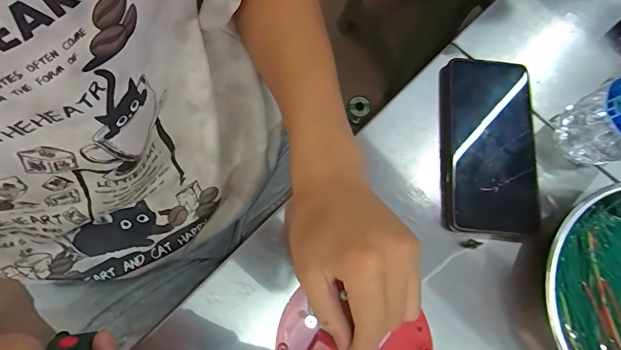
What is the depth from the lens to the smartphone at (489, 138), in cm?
32.7
